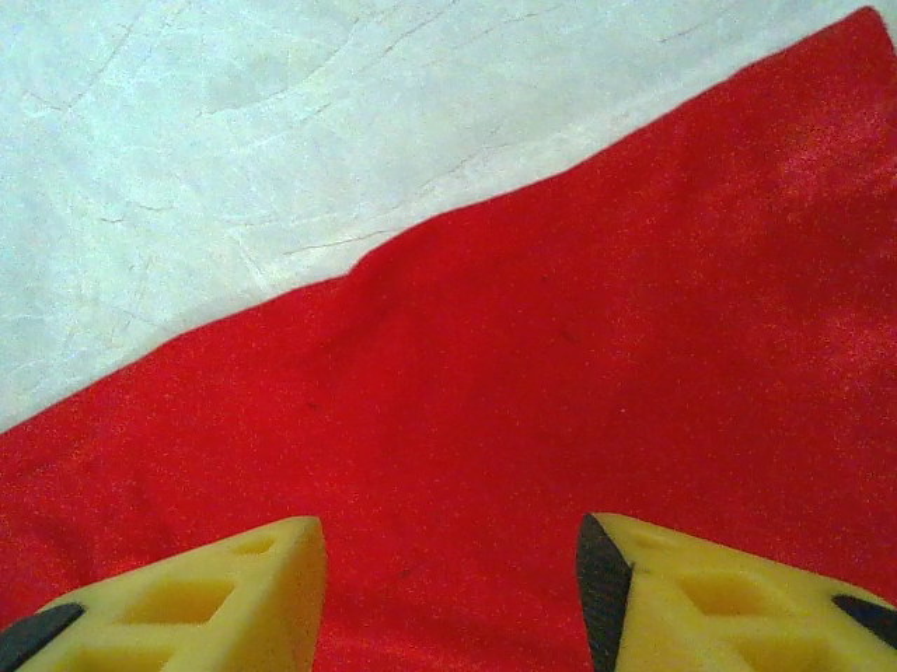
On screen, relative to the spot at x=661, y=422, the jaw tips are lower.
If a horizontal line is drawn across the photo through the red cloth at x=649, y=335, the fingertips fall below it.
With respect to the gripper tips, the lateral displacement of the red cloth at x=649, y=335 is 4.7 cm to the right.
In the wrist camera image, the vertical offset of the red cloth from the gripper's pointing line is 1.5 cm up.
